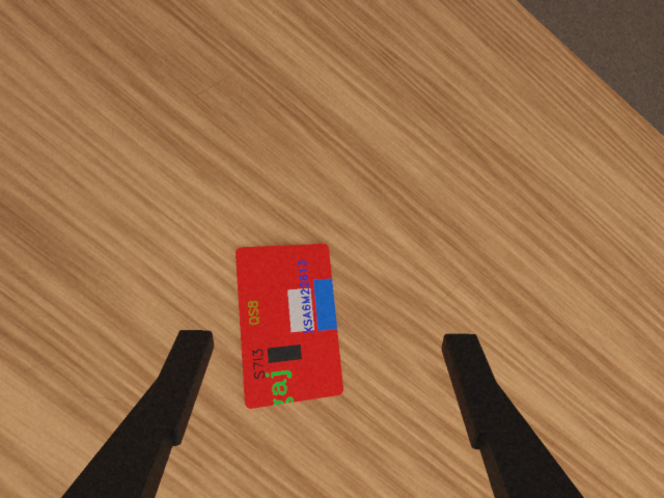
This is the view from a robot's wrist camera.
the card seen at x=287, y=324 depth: 9 inches
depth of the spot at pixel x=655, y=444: 11 inches
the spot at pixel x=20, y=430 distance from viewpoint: 8 inches
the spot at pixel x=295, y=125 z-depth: 10 inches
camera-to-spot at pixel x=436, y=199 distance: 11 inches
